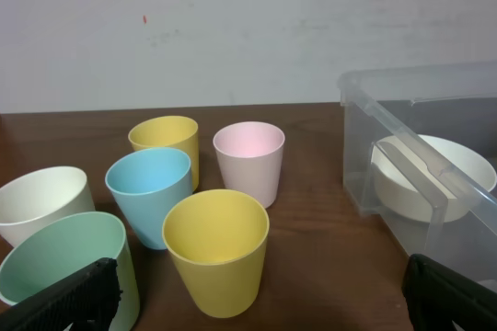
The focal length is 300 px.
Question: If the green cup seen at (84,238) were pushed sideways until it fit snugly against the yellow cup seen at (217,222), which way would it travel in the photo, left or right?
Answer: Right.

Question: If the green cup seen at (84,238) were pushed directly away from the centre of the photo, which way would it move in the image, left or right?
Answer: Left.

